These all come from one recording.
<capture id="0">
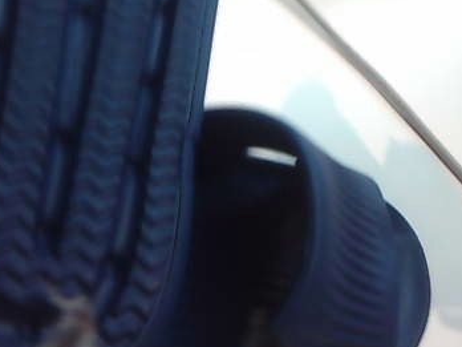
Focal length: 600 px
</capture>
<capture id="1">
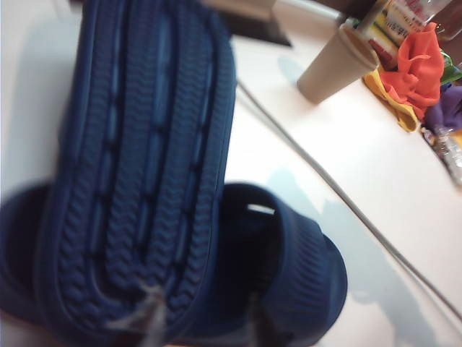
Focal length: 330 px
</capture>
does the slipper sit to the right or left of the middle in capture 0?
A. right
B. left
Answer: B
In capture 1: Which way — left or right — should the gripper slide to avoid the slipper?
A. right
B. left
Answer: A
